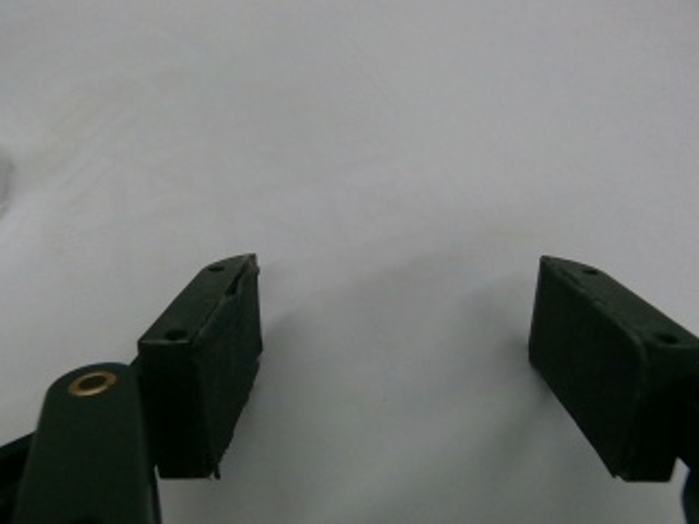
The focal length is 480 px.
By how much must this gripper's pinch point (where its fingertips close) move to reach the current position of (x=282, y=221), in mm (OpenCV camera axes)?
(-30, -19, 26)

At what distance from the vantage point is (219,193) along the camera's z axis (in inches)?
5.67

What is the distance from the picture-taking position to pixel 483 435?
4.34 inches

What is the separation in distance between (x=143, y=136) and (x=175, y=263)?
0.166ft

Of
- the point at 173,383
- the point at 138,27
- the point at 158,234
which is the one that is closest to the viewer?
the point at 173,383

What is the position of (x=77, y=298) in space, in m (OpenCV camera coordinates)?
(-0.074, 0.010, 0.128)

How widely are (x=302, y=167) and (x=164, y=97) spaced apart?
58 mm

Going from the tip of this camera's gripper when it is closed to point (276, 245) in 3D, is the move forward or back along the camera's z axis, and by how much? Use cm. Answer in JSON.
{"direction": "forward", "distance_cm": 2.2}

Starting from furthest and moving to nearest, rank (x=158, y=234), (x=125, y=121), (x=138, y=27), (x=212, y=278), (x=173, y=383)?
(x=138, y=27) > (x=125, y=121) > (x=158, y=234) > (x=212, y=278) > (x=173, y=383)

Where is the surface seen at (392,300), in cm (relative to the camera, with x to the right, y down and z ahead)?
(1.1, 1.0, 12.7)

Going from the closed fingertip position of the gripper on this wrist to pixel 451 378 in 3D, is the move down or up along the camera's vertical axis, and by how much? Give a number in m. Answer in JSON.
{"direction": "down", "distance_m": 0.021}

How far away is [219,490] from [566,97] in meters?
0.157

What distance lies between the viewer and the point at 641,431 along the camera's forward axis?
0.218 ft

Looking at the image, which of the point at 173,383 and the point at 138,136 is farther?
the point at 138,136

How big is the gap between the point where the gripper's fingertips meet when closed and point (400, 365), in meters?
0.019

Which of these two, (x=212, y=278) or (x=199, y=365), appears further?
(x=212, y=278)

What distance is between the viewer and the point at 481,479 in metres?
0.106

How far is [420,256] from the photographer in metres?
0.133

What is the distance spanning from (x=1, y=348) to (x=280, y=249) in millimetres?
76

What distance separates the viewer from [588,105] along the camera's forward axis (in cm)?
15.6

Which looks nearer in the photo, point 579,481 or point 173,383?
point 173,383

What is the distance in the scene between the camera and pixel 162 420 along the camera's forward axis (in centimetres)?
6.8

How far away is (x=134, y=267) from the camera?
0.133 m

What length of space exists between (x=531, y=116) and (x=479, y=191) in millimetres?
36

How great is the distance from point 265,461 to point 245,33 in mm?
149

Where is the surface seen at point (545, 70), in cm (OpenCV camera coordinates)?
(6.8, -6.7, 16.4)

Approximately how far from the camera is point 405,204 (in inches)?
5.57
